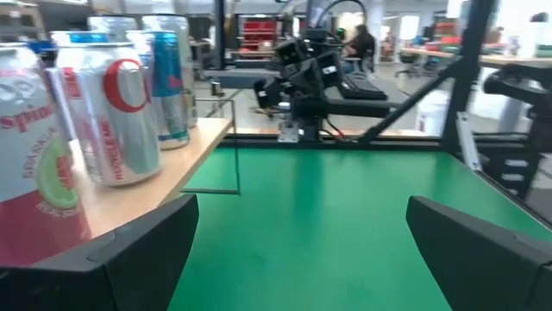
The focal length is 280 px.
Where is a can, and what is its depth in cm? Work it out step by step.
Position in the image: (100, 68)
Endpoints: (92, 43), (133, 182)
Span in pixels = sqrt((133 - 92)**2 + (182 - 43)**2) = 145 px
True span ~ 12.1 cm
Distance from the camera = focal length * true span / span in pixels = 280 * 12.1 / 145 = 23.4 cm
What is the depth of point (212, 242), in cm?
40.8
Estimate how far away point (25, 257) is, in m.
0.144
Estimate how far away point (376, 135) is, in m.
0.721
